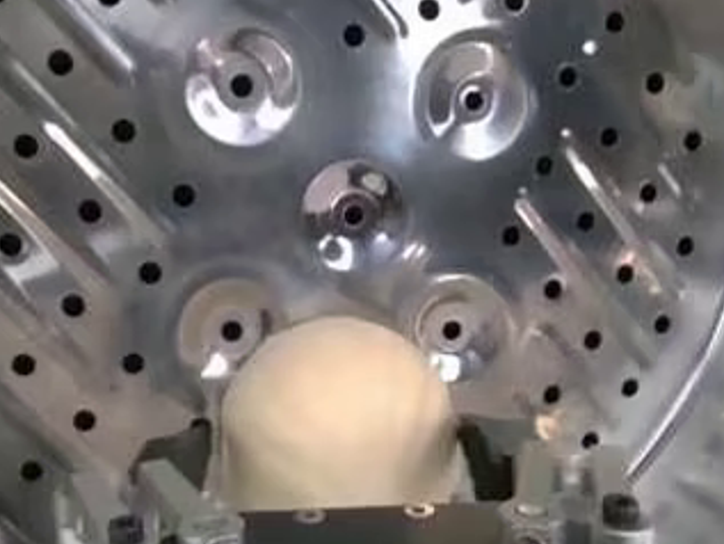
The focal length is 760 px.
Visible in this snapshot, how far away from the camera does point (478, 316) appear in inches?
10.01

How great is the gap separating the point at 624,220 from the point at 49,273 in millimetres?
186

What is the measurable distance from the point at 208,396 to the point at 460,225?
0.318 ft

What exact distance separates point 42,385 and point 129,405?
27 mm

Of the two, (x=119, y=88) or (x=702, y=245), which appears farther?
(x=702, y=245)

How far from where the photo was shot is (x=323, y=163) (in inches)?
9.00

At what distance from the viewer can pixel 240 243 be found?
0.23 meters

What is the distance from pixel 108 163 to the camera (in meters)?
0.21

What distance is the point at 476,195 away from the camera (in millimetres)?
245

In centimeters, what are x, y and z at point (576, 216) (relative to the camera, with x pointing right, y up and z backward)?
(7.0, 1.8, -25.6)

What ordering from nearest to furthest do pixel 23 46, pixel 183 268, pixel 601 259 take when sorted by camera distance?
pixel 23 46
pixel 183 268
pixel 601 259

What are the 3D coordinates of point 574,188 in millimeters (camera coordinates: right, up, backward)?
(69, 27, -253)

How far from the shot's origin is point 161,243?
22.0 cm

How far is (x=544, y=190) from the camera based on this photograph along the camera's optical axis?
0.822 feet

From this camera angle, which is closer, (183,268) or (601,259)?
(183,268)

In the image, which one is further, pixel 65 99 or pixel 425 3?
pixel 425 3

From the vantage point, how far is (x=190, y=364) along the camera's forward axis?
0.23m

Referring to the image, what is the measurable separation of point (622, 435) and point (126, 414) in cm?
17.3

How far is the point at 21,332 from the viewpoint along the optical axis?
0.21 meters

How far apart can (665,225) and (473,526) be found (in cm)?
14.9

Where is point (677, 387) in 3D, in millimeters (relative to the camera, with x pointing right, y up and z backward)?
(112, -41, -279)

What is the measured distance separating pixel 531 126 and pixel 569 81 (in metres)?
0.02

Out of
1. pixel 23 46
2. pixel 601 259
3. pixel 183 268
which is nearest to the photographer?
pixel 23 46
